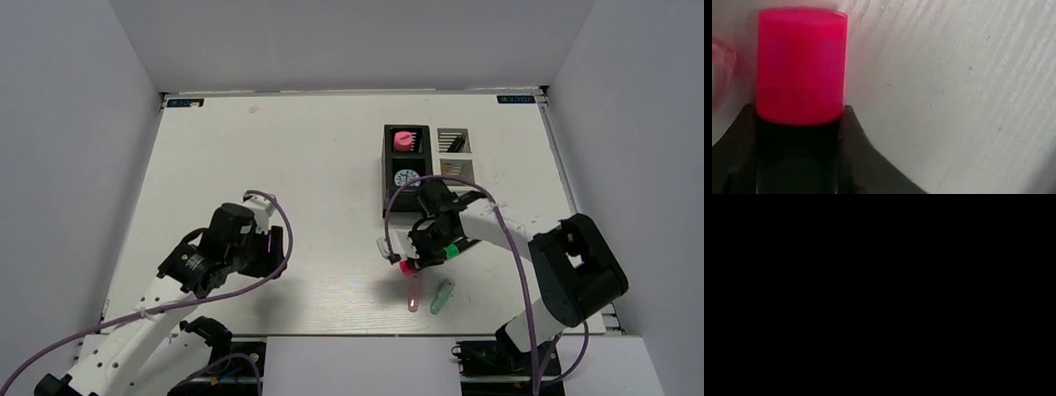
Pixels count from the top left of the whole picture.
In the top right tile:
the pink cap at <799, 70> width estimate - 2.6 cm
